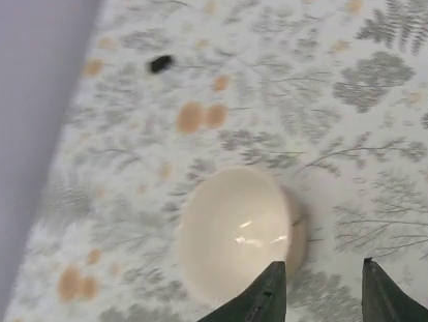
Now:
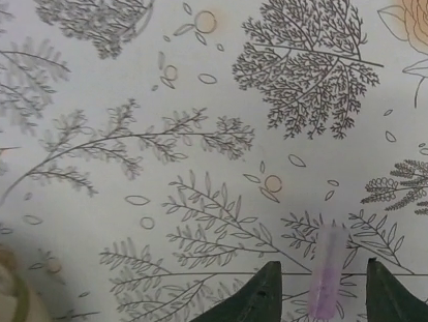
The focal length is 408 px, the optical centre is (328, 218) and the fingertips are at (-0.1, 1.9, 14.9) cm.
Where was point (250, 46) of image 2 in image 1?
out of view
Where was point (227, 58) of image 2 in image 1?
[420, 114]
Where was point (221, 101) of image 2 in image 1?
[413, 134]
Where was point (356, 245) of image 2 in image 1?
out of view
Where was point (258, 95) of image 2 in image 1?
out of view
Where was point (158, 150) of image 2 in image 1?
[376, 156]
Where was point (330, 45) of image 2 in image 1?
out of view
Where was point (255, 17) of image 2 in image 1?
out of view
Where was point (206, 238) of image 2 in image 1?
[391, 202]
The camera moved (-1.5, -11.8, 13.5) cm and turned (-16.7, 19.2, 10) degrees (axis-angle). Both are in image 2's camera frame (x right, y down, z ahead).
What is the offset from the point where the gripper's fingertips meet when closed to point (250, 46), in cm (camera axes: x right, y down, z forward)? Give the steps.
In image 1: out of view, so can't triangulate
Depth ≈ 16.7 cm
Right of the camera = (x - centre x) * depth / focal length = (250 - 328) * 16.7 / 408 = -3.2 cm
Down from the camera = (y - centre y) * depth / focal length = (46 - 218) * 16.7 / 408 = -7.0 cm
From the fingertips = (right, down, depth) - fingertips = (-3.2, -7.0, 16.7) - (-0.1, 1.9, 14.9) = (-3.1, -8.9, 1.8) cm
Between the fingers? no
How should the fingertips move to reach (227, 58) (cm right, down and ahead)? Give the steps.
In image 1: (420, 114)
Lens distortion: small
Corrected for the turn = (420, 114) rotated by (16.7, -19.2, -10) degrees = (251, -30)
Disparity in y = -30 - 58 = -88 px
Pixels from centre = -30 - 218 = -248 px
Depth = (focal length * move down - pixels from centre * move ahead) / disparity = (408 * (-11.8) - (-248) * 13.5) / (-88) = (-4814.4 - (-3348)) / (-88) = -1466.4 / (-88) = 16.7 cm
Right of the camera = (x - centre x) * depth / focal length = (227 - 328) * 16.7 / 408 = -4.1 cm
Down from the camera = (y - centre y) * depth / focal length = (58 - 218) * 16.7 / 408 = -6.5 cm
From the fingertips = (right, down, depth) - fingertips = (-4.1, -6.5, 16.7) - (-0.1, 1.9, 14.9) = (-4.0, -8.4, 1.8) cm
Between the fingers? no
